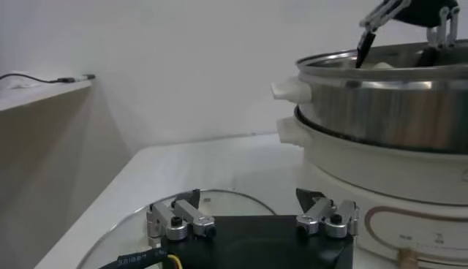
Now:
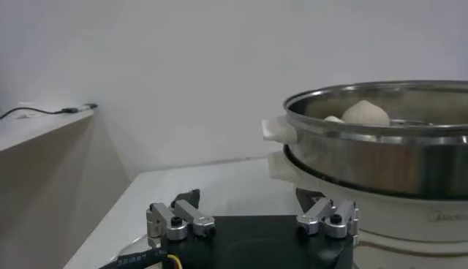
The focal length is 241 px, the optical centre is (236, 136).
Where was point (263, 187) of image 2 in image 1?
[268, 161]
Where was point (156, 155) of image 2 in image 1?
[157, 129]
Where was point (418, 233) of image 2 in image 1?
[446, 194]
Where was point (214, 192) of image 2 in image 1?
[217, 165]
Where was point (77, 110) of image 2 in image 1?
[73, 80]
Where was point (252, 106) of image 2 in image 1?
[257, 78]
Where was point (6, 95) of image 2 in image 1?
[0, 64]
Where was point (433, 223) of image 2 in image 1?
[465, 182]
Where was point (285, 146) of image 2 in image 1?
[296, 110]
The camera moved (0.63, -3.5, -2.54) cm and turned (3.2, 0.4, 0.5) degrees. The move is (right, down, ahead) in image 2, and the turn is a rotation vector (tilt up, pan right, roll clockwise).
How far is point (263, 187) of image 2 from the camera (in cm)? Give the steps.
Same point in image 1: (268, 161)
Lens distortion: small
Without the rotation = (268, 161) rotated by (-3.2, -0.4, -0.5) degrees = (267, 174)
Parallax in y = 174 - 187 = -13 px
Pixels from centre = 174 - 136 = 38 px
Depth = (focal length * move down - pixels from centre * move ahead) / parallax = (241 * (-3.5) - 38 * (-2.54)) / (-13) = (-843.5 - (-96.52)) / (-13) = -746.98 / (-13) = 57.5 cm
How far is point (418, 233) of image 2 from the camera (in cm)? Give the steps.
Same point in image 1: (446, 194)
Lens distortion: small
Without the rotation = (446, 194) rotated by (-3.2, -0.4, -0.5) degrees = (447, 206)
Parallax in x = 447 - 418 = 29 px
Pixels from centre = 447 - 236 = 211 px
Depth = (focal length * move right - pixels from centre * move ahead) / parallax = (241 * 0.63 - 211 * (-2.54)) / 29 = (151.83 - (-535.94)) / 29 = 687.77 / 29 = 23.7 cm
